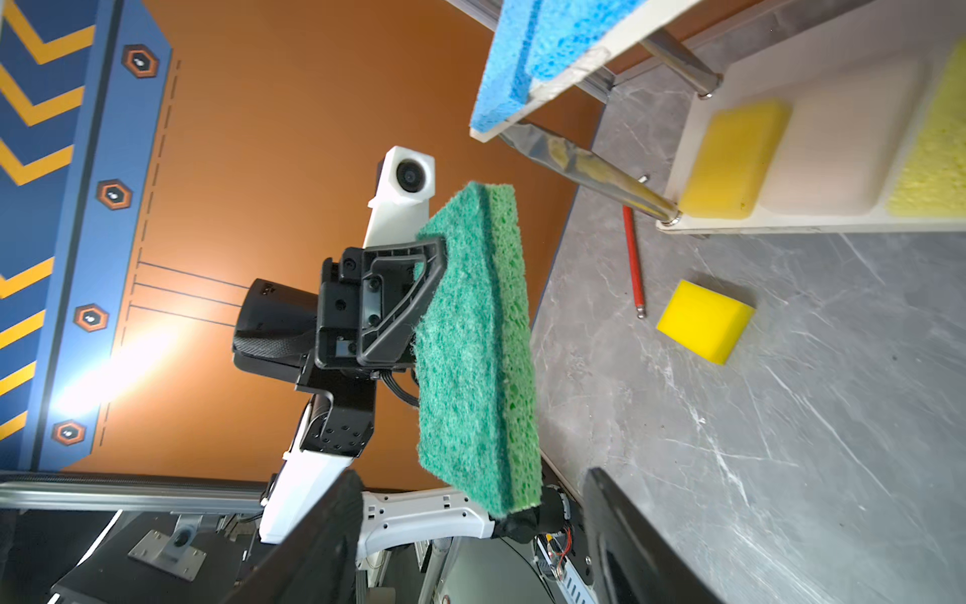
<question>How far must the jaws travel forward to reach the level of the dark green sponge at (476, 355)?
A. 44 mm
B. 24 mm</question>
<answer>A</answer>
